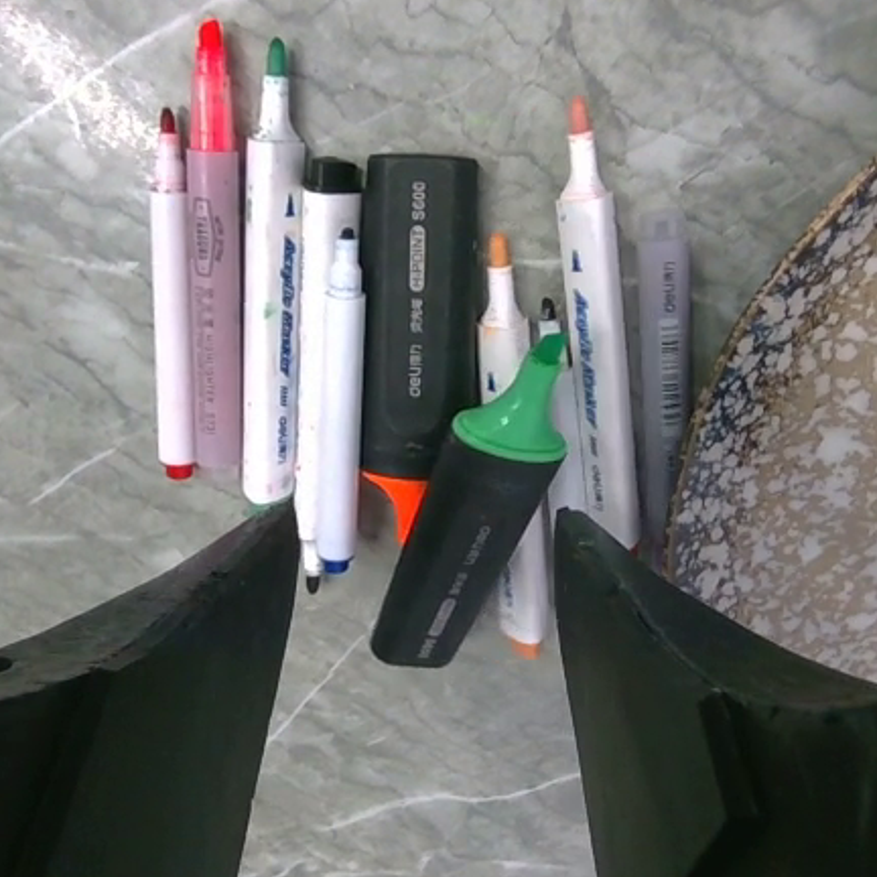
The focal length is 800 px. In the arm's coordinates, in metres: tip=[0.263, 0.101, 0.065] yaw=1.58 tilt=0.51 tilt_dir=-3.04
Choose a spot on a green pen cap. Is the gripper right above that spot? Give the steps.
Green pen cap: pixel (508, 427)
Where the gripper would land: (434, 460)
Offset right in the image: about 0.017 m
Offset up in the image: about 0.010 m
Image right, in the arm's axes = (cos(yaw), sin(yaw)) = (cos(1.58), sin(1.58)) = (-0.009, 1.000)
Image up, in the arm's axes = (-sin(yaw), cos(yaw)) = (-1.000, -0.009)
Move = offset right * image right + offset up * image up = 0.017 * (-0.009, 1.000) + 0.010 * (-1.000, -0.009) = (-0.010, 0.017) m
Goal = tip + move = (0.263, 0.101) + (-0.010, 0.017) = (0.253, 0.118) m
Distance to move = sqrt((-0.010)^2 + 0.017^2) = 0.01972 m
Lined up (within 0.02 m)? 0.01972 < 0.02, so yes
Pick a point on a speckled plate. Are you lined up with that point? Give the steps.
Speckled plate: pixel (873, 372)
Where the gripper would land: (434, 460)
Offset right in the image: about 0.100 m
Offset up in the image: about 0.017 m
Image right, in the arm's axes = (cos(yaw), sin(yaw)) = (cos(1.58), sin(1.58)) = (-0.009, 1.000)
Image up, in the arm's axes = (-sin(yaw), cos(yaw)) = (-1.000, -0.009)
Move = offset right * image right + offset up * image up = 0.100 * (-0.009, 1.000) + 0.017 * (-1.000, -0.009) = (-0.018, 0.100) m
Goal = tip + move = (0.263, 0.101) + (-0.018, 0.100) = (0.245, 0.201) m
Distance to move = sqrt((-0.018)^2 + 0.100^2) = 0.102 m
Lined up (within 0.02 m)? 0.102 >= 0.02, so no
